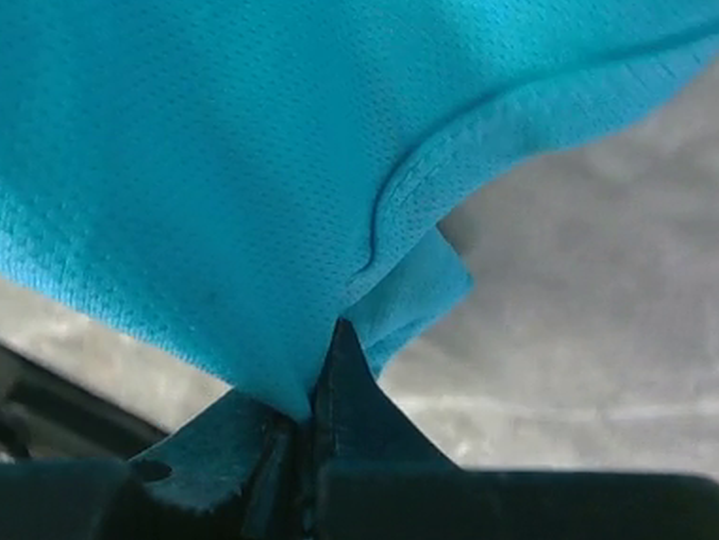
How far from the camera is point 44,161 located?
94mm

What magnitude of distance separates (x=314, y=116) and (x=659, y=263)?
0.07m

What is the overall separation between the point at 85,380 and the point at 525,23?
199 mm

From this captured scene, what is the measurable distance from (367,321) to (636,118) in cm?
6.2

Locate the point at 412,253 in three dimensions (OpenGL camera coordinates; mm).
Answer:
(10, 3, -143)

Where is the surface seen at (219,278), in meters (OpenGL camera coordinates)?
(-0.021, -0.001, -0.111)

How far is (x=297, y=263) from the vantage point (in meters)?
0.12

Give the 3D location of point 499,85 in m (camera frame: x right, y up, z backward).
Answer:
(0.022, 0.030, -0.119)

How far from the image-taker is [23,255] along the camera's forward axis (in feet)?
0.32

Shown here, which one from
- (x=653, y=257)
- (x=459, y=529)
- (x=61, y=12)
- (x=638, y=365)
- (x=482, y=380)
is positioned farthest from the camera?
(x=482, y=380)

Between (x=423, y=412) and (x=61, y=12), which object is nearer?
(x=61, y=12)

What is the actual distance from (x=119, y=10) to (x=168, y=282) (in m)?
0.04

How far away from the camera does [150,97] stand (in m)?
0.10

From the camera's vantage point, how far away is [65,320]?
221mm

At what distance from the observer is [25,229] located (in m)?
0.10

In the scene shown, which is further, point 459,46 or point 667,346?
point 667,346

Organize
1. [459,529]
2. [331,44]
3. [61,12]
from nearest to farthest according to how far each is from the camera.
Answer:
[459,529] → [61,12] → [331,44]

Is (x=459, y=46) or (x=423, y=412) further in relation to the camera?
(x=423, y=412)

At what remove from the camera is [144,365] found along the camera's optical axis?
0.758 ft

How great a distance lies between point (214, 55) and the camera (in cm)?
10.8

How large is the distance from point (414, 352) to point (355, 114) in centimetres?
8.2

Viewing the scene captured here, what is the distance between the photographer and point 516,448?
0.21 meters

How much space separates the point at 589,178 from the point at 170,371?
0.481 ft
